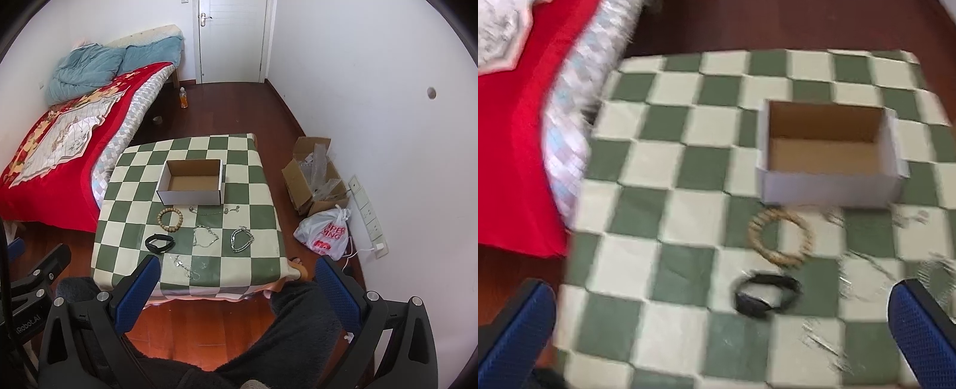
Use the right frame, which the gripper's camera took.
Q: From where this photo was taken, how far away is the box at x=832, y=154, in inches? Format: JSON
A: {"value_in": 21.8}
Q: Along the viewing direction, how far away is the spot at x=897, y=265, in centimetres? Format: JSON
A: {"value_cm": 45.7}
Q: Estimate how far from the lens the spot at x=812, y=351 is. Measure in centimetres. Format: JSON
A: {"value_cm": 41.0}
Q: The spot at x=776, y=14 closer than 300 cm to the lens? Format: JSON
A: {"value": true}
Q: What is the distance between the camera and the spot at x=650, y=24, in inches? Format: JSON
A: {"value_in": 59.7}
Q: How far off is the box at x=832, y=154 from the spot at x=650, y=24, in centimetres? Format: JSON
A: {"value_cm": 122.7}
